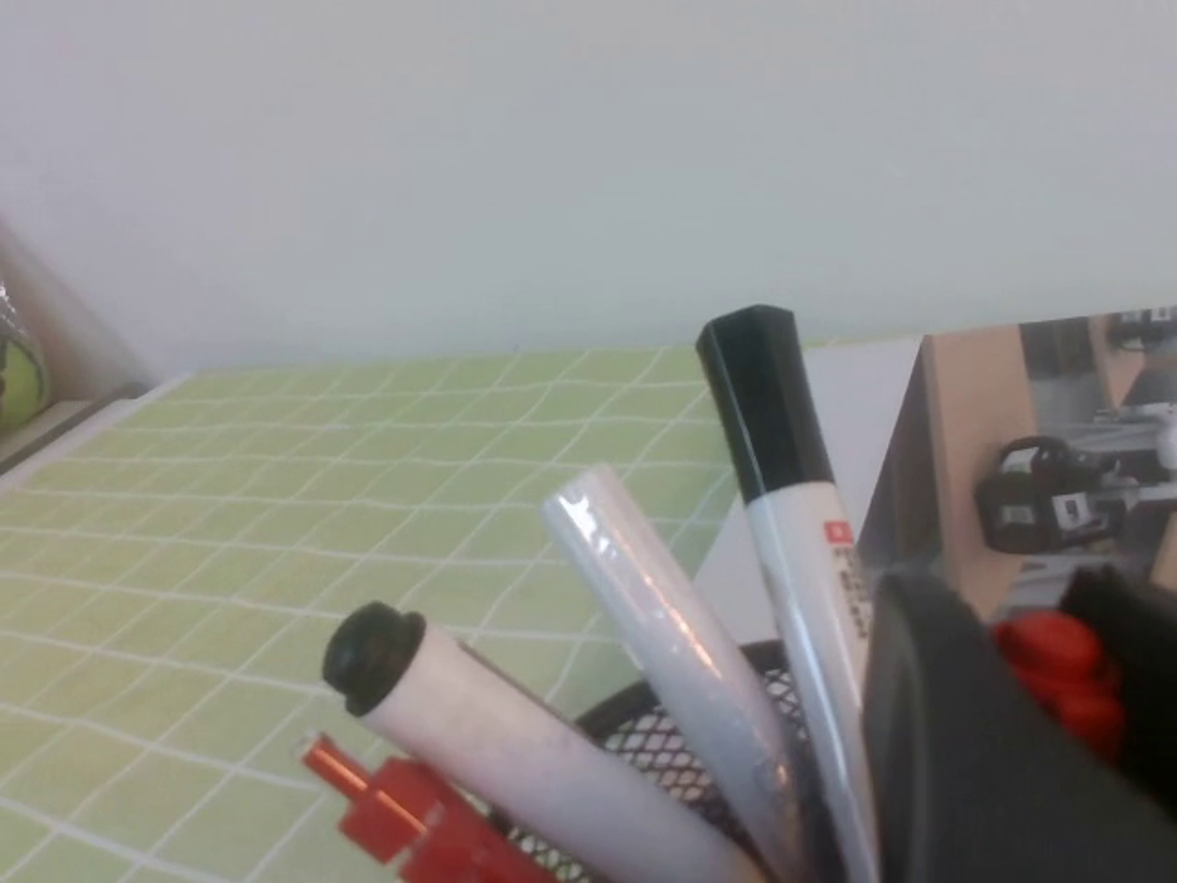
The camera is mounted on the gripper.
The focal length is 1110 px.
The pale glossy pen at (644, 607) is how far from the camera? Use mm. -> approx. 146 mm
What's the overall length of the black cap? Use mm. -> approx. 28 mm
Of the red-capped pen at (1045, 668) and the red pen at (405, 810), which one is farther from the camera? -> the red pen
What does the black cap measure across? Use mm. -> approx. 14 mm
